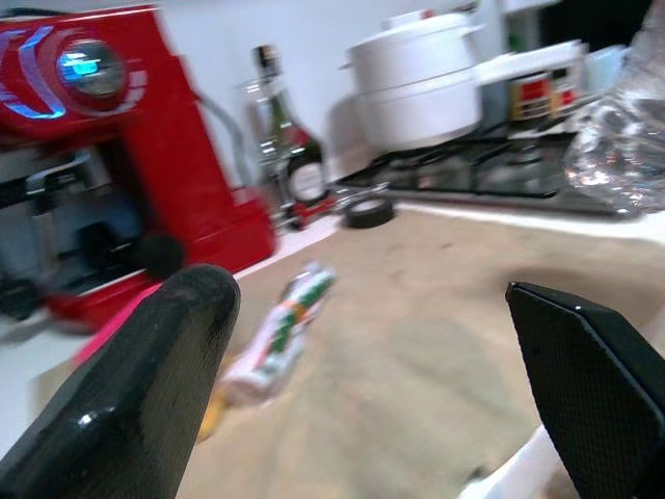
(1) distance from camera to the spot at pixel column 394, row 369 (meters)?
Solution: 0.256 meters.
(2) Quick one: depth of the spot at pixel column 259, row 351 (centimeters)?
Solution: 26.5 centimeters.
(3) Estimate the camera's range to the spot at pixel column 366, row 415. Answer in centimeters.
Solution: 22.7 centimeters.
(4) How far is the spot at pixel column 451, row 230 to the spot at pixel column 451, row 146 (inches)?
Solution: 10.9 inches.
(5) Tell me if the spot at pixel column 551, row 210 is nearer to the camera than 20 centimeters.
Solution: No.
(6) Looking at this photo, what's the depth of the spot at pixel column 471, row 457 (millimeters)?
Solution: 190 millimeters.
